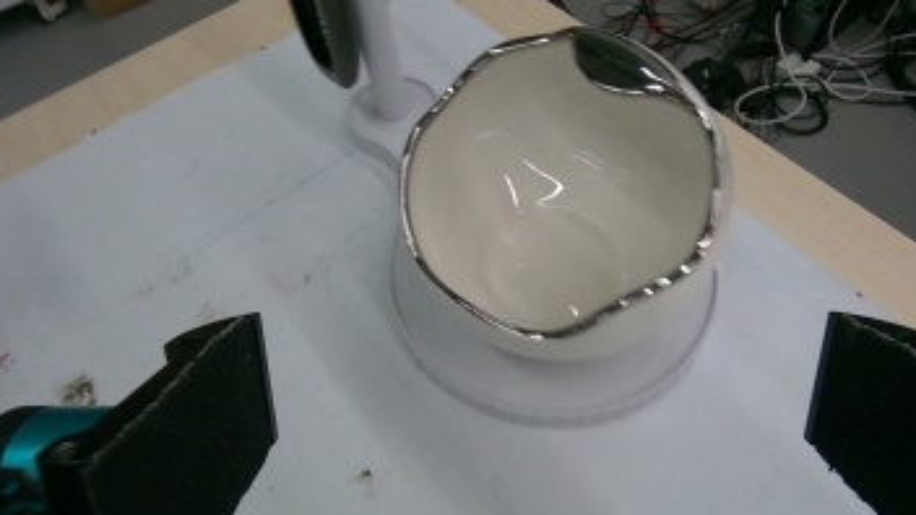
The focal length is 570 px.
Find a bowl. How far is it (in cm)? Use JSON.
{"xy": [565, 188], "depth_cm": 28.1}
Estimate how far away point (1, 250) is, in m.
0.333
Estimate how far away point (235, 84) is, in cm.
39.1
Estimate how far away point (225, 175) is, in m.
0.350
